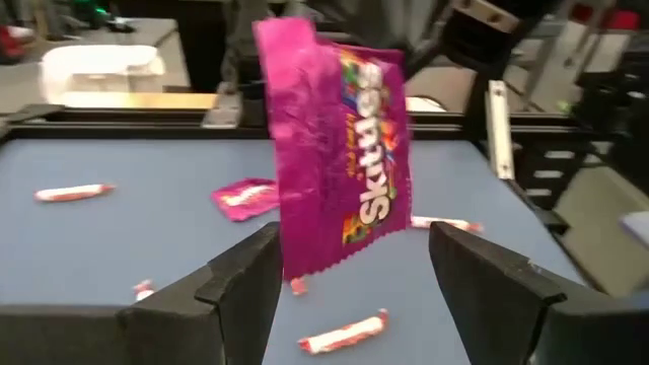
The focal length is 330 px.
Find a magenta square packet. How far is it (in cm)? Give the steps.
Pixel: (335, 82)
Opposite edges: (327, 41), (353, 253)
Size in the image = sqrt((353 - 327)**2 + (253 - 41)**2) = 214 px
True size ~ 6.5 cm
Distance = focal length * true size / size in the image = 330 * 6.5 / 214 = 10.0 cm
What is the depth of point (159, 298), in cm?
6.0
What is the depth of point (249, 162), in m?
0.48
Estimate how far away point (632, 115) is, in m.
0.55
